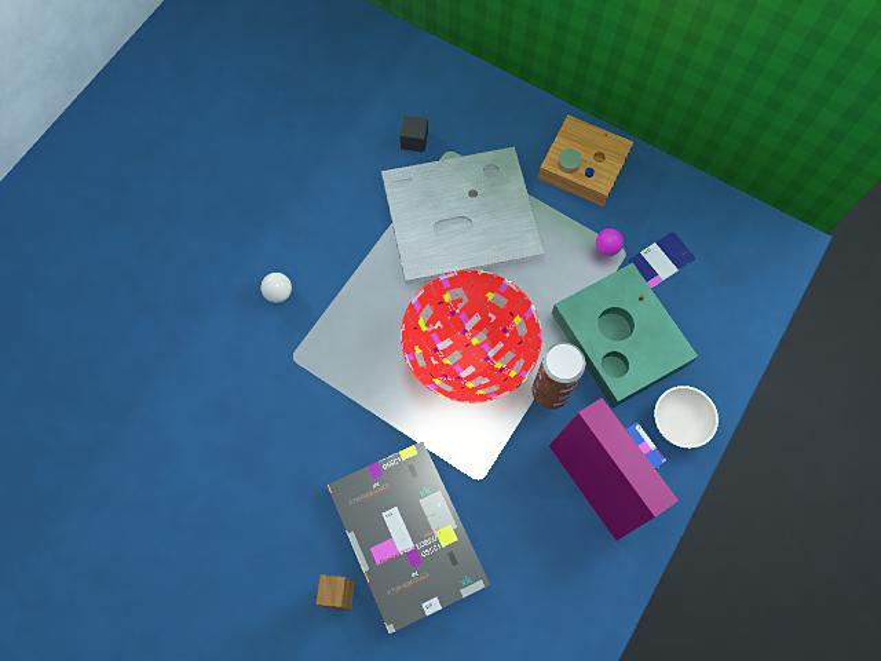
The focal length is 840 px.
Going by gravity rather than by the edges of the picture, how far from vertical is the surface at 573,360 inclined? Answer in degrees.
89°

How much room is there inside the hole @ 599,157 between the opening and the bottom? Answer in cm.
1.2 centimetres

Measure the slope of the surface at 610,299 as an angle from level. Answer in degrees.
1°

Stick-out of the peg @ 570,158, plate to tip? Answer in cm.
1.4 centimetres

